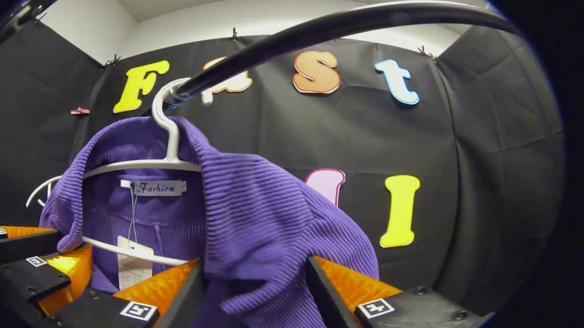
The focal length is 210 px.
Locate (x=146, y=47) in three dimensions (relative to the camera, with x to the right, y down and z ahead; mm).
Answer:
(-952, -932, 960)

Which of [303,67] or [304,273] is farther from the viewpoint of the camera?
[303,67]

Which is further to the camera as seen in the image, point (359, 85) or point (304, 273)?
point (359, 85)

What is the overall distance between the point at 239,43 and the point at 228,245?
102.9cm

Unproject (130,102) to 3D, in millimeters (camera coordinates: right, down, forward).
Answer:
(-731, -334, 714)

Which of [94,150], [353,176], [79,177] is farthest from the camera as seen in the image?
[353,176]

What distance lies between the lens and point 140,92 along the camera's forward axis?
729 mm

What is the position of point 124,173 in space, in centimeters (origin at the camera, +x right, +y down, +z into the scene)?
(-15.8, 1.0, 15.2)

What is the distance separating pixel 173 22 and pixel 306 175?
1.737 meters

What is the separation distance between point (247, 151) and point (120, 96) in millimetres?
747

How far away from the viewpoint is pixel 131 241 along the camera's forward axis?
144 millimetres

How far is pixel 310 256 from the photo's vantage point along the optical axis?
0.142 m

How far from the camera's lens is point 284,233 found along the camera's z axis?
14.4 cm

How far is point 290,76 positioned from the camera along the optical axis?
2.564 feet

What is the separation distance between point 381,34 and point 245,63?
4.273 feet

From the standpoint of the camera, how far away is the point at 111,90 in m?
0.713

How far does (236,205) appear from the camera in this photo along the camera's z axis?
0.437 feet

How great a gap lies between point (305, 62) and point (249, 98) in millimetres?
314

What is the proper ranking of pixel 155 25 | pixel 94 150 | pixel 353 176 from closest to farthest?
pixel 94 150
pixel 353 176
pixel 155 25

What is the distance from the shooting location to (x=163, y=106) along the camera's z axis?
0.169 m

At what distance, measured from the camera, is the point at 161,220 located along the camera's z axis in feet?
0.516

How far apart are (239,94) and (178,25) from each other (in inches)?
47.37

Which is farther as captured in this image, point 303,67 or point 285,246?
point 303,67
